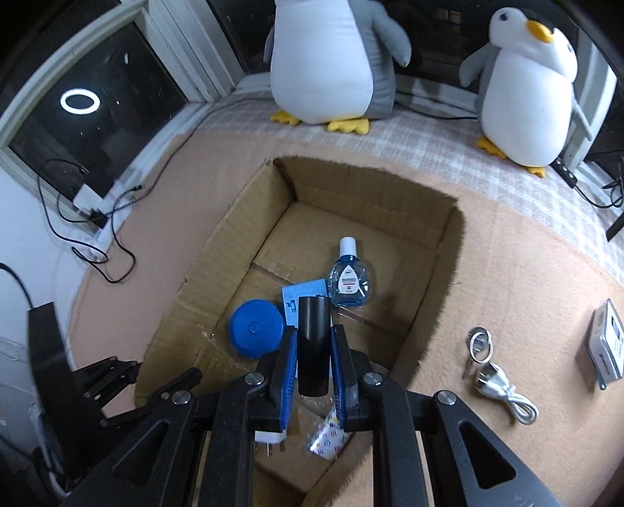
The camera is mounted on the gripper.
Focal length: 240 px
Looking at the spot at (x=440, y=98) and the spot at (x=237, y=202), the camera sits closer to the spot at (x=237, y=202).
The spot at (x=171, y=249) is at a depth of 27.5 cm.
The spot at (x=171, y=369) has a depth from the camera of 17.9 cm.
The estimated depth of the spot at (x=336, y=358) from the camera is 9.3 cm.
Measured from the camera, the spot at (x=371, y=180) is 16.9 cm away.
Along the camera's viewing axis, the spot at (x=504, y=289) is 16.3 cm out.
Between the spot at (x=237, y=202) and the spot at (x=336, y=358), the distance is 15.0 cm.
